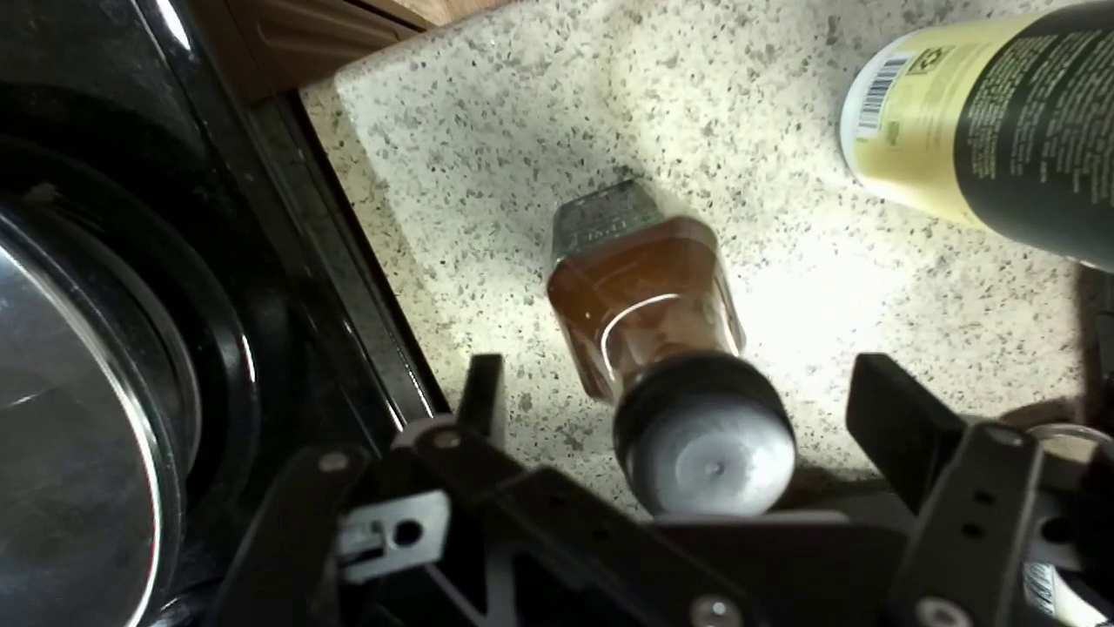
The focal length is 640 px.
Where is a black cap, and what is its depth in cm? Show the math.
Position in the image: (706, 442)
Edge pixels: (614, 433), (793, 433)
Size in pixels = 793 − 614 = 179 px
True size ≈ 4.1 cm
Distance from the camera = focal length × true size / size in pixels = 640 × 4.1 / 179 = 14.7 cm
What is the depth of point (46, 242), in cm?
22.2
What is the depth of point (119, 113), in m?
0.27
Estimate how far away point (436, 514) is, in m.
0.11
